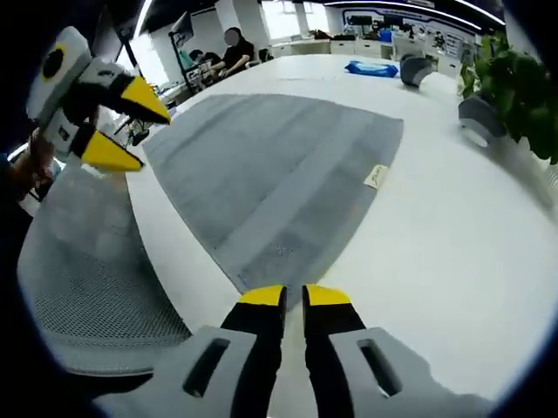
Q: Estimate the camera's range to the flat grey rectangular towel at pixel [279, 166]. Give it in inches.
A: 9.1
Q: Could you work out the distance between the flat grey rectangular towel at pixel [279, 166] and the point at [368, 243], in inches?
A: 5.6
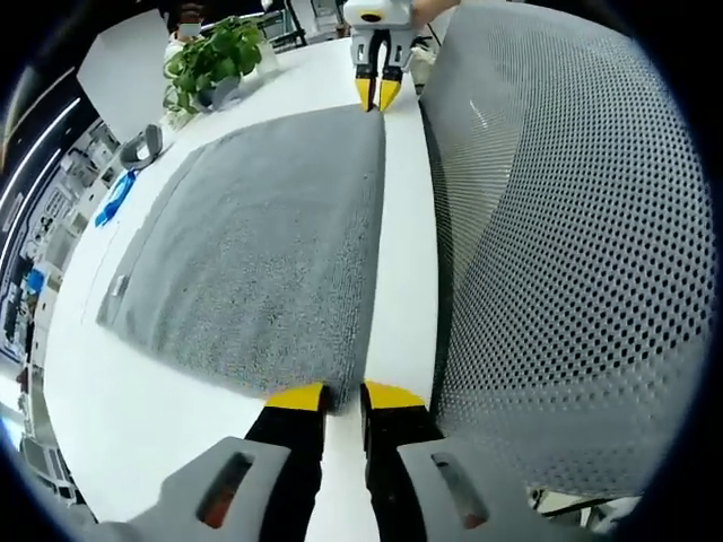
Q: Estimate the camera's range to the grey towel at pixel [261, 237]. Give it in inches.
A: 7.3
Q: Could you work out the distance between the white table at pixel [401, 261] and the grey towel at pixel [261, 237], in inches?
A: 4.5
